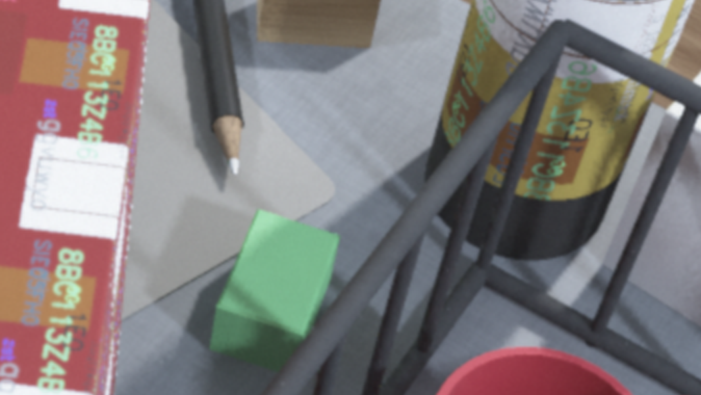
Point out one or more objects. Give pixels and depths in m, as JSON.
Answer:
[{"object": "marker", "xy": [214, 45], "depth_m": 0.818}]

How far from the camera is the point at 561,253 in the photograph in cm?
79.3

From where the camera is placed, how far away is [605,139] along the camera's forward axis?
73.7cm

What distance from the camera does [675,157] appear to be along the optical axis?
67.8 centimetres

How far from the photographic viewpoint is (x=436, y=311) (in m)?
0.722

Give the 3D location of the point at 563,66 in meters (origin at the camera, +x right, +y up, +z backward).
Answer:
(0.075, 0.047, -0.702)

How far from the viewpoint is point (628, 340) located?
2.498 feet

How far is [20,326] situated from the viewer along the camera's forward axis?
1.313ft

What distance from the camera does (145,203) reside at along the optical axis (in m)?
0.778

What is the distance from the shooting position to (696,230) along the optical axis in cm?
75.0
